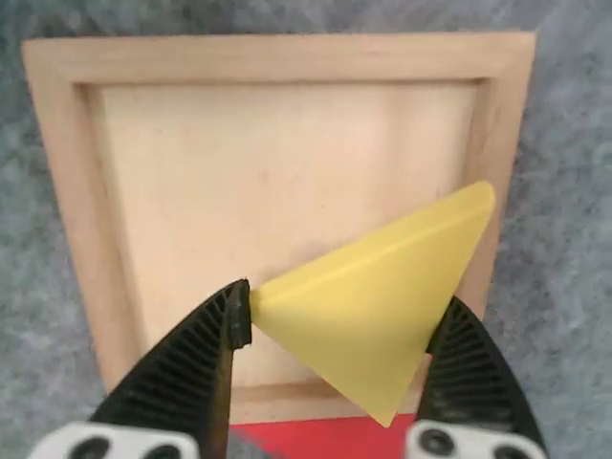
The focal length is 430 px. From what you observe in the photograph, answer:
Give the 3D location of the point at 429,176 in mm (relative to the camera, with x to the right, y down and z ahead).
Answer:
(36, -17, 135)

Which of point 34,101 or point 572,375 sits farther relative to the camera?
point 572,375

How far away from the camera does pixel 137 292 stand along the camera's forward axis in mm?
142

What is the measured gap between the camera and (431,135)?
130mm

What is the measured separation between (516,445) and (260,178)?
0.094m

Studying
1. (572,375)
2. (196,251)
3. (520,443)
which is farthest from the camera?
(572,375)

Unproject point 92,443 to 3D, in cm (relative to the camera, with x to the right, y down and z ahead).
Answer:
(-3.7, 3.5, 7.1)

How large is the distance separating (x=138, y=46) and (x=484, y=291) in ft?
0.423

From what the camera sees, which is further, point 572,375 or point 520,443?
point 572,375

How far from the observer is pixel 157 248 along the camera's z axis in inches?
5.42

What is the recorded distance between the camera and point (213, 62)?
0.375 ft

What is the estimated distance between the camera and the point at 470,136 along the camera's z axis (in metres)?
0.130

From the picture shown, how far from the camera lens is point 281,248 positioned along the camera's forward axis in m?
0.142

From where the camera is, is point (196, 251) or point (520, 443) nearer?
point (520, 443)

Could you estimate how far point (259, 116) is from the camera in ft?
0.410

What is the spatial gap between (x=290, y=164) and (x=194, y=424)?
0.253ft

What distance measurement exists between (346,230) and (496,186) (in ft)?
0.157

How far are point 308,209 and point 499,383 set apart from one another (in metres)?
0.073

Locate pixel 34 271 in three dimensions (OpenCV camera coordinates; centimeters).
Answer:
(-8.8, 1.3, 13.6)

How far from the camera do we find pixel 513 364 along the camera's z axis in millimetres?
163

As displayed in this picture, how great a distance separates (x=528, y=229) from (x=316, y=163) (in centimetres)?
7.4

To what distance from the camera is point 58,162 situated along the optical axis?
0.392 feet

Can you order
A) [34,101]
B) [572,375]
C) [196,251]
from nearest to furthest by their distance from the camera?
[34,101], [196,251], [572,375]
